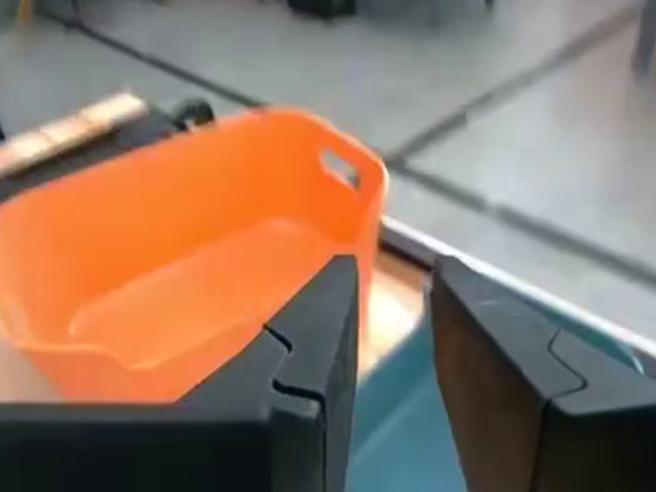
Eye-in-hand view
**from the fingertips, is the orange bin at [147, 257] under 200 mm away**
No

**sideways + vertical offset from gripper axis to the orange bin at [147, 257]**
Left 194 mm and down 178 mm

